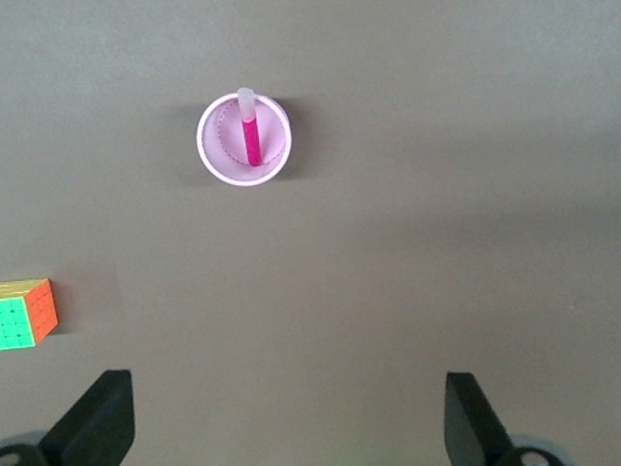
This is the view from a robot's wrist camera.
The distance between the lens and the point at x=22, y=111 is 23 in.
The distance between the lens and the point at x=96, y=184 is 24 in.
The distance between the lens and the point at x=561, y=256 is 25 in.
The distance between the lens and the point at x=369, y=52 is 23 in.
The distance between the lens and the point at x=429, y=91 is 23 in.
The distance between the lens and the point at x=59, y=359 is 26 in.
